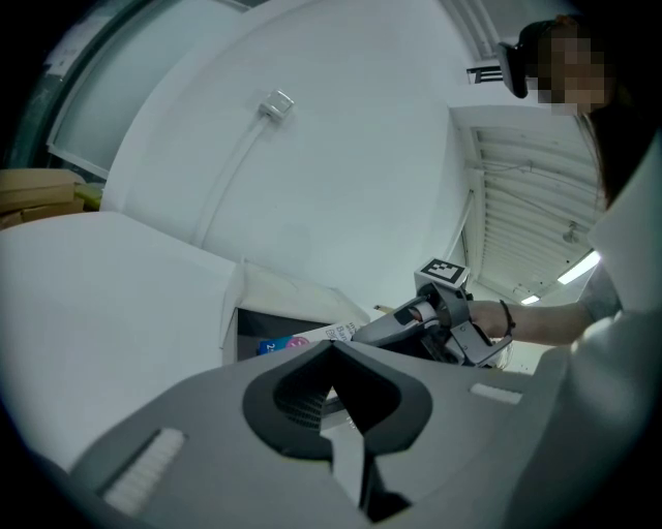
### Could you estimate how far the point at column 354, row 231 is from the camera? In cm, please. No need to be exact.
about 73 centimeters

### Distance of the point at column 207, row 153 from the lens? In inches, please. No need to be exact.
about 13 inches

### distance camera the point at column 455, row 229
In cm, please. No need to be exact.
about 154 centimeters

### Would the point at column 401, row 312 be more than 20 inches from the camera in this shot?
nope

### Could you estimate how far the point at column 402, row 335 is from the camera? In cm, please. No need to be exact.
about 17 centimeters

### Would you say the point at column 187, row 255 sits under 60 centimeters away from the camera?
yep

